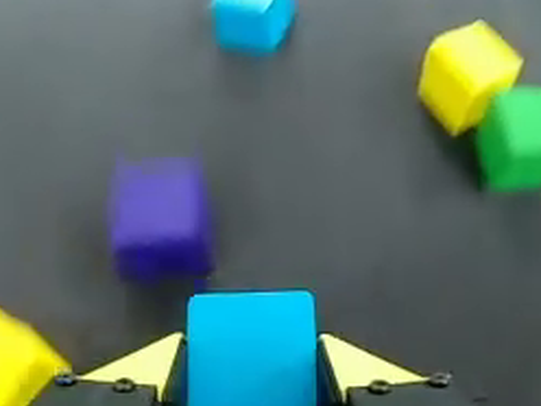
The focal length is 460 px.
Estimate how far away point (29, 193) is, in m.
0.201
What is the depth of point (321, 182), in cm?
18.7
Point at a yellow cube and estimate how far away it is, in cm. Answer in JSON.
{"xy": [470, 64], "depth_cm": 17.2}
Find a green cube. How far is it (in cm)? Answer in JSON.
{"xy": [526, 140], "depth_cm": 15.1}
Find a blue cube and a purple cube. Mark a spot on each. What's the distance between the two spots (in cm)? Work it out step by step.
Blue cube: at (251, 341), depth: about 10.5 cm
Purple cube: at (158, 206), depth: about 15.5 cm
Difference in the image plane: about 4.3 cm
Depth difference = 15.5 - 10.5 = 5.0 cm
Total distance = sqrt(difference in the image plane^2 + depth difference^2) = sqrt(4.3^2 + 5.0^2) = 6.6 cm
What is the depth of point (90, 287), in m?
0.173
